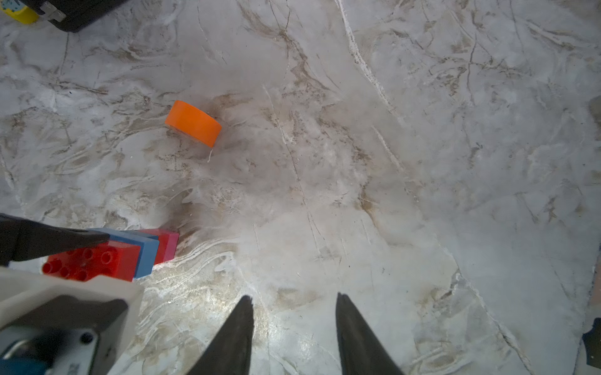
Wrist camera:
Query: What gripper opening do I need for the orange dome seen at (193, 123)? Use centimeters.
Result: 3.3cm
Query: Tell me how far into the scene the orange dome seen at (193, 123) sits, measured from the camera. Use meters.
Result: 0.259m
